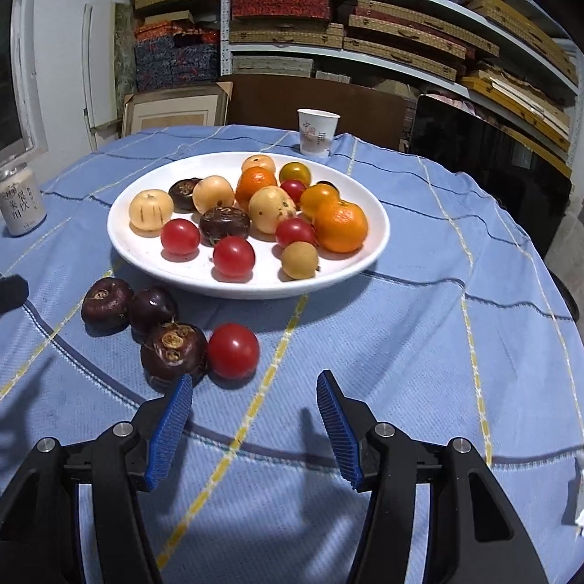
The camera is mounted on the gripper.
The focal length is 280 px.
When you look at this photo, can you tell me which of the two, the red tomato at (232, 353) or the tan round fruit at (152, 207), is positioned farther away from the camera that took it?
The tan round fruit.
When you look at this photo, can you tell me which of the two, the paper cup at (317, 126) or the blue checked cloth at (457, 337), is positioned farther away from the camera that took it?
The paper cup.
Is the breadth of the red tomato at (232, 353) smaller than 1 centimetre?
No.
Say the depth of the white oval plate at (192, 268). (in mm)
Around 204 millimetres.
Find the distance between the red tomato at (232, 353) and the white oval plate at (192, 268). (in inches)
Around 3.5 inches.
